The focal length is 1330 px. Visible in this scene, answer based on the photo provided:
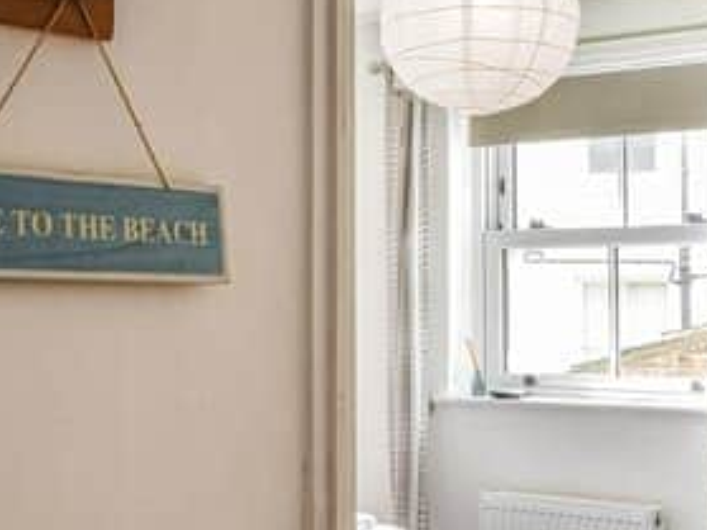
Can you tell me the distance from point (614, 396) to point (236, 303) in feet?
11.5

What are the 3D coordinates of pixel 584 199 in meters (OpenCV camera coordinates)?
(0.85, -0.24, 5.14)

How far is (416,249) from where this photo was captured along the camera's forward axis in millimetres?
5238

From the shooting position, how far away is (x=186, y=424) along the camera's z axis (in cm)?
158

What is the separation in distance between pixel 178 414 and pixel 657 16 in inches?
141

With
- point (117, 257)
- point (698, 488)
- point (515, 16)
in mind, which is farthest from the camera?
point (698, 488)

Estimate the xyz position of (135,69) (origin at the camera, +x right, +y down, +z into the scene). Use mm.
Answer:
(-252, -226, 1542)

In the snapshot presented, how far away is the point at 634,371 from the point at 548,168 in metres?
0.84

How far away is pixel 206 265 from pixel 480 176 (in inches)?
151

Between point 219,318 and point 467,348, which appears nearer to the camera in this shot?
point 219,318

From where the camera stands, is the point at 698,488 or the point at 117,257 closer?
the point at 117,257

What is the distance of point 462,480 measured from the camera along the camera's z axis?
5193 mm

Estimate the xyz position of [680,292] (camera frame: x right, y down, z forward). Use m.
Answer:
(1.16, 0.11, 4.92)

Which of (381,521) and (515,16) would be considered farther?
(381,521)

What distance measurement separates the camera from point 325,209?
179 cm

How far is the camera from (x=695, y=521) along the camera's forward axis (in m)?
4.66

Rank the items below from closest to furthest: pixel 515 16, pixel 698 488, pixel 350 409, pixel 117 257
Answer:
pixel 117 257
pixel 350 409
pixel 515 16
pixel 698 488

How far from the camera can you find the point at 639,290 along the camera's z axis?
16.4 feet

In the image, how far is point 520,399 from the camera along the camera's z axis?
5.08m

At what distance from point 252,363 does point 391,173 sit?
3.65m

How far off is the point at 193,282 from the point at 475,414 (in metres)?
3.70

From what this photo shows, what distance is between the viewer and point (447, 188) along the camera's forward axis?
5327 mm

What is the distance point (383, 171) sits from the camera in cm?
536
